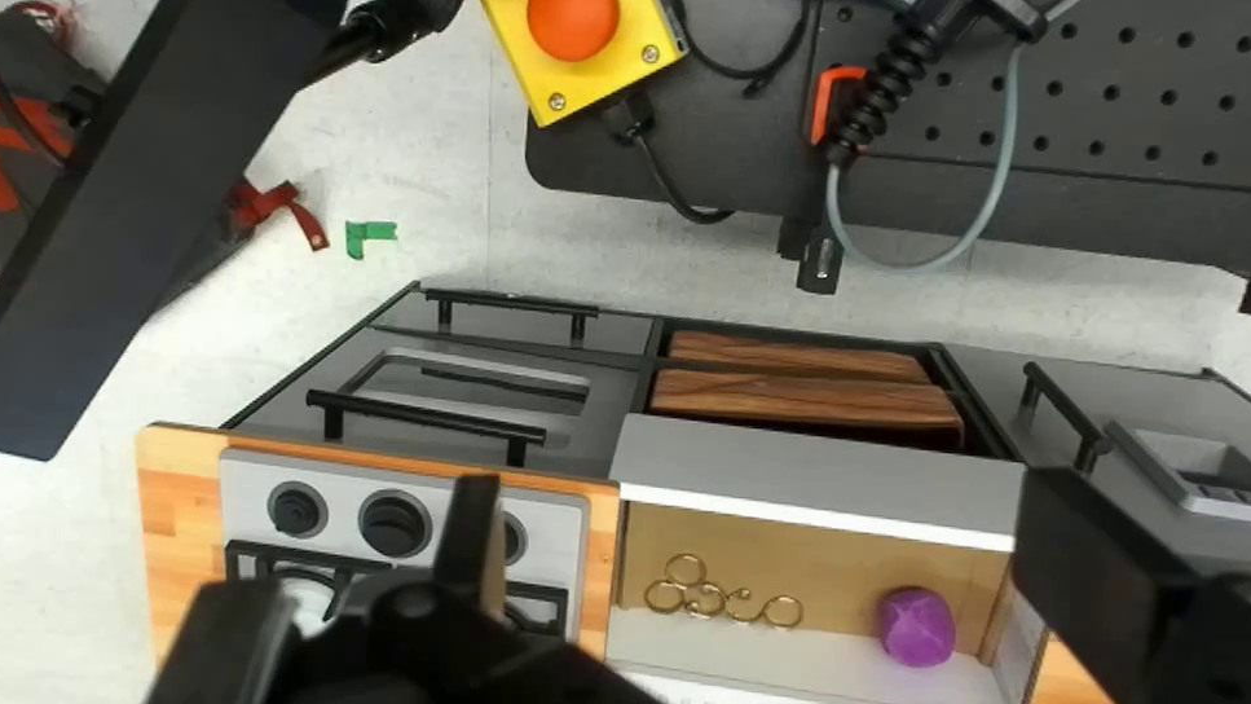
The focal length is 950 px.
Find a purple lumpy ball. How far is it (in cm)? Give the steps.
Pixel: (916, 627)
Edge pixels: (915, 586), (915, 668)
Size in pixels = 668 - 586 = 82 px
Actual size ≈ 6.8 cm
Depth = focal length * actual size / size in pixels = 950 * 6.8 / 82 = 78.8 cm
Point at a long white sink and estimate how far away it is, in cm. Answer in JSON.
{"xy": [819, 466], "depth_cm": 79.8}
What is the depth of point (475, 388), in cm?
97.0
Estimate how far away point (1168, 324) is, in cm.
119.9
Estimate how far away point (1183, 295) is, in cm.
118.4
